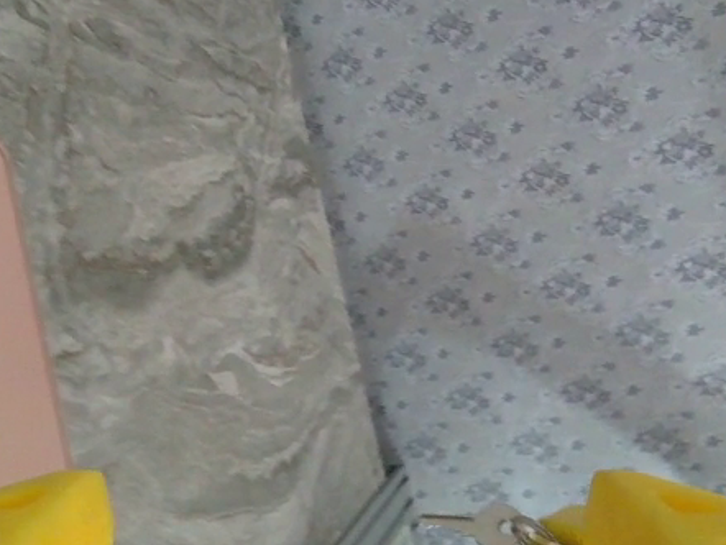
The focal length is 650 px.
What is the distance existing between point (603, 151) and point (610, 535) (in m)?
0.613

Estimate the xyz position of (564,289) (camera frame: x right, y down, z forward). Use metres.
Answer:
(0.209, 0.018, 0.683)

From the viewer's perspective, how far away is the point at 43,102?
40.0 cm

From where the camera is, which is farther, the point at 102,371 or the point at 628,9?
the point at 628,9

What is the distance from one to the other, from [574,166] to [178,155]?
0.390 meters

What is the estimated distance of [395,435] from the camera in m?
0.787

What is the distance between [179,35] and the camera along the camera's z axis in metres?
0.531

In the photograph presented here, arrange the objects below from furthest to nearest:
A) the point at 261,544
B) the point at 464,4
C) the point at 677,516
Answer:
the point at 464,4
the point at 261,544
the point at 677,516

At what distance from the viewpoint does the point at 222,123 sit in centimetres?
56.7

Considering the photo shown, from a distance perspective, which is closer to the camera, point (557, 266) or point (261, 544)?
point (261, 544)

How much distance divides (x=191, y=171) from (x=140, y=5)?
134 millimetres

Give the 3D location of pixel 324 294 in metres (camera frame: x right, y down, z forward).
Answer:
(-0.042, 0.023, 0.687)

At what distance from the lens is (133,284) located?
450 millimetres

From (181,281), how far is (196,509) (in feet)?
0.561

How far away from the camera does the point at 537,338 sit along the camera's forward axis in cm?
70.2

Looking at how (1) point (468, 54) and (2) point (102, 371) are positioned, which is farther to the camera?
(1) point (468, 54)

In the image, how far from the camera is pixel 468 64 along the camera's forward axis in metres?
0.673

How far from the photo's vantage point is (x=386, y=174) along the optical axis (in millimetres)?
726

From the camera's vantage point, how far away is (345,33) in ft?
2.335

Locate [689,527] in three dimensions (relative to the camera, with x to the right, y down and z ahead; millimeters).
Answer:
(36, 28, 74)

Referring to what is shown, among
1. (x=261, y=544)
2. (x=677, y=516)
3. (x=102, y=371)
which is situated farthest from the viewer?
(x=261, y=544)

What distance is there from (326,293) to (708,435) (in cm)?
41.1

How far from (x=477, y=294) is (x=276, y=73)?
1.050 feet
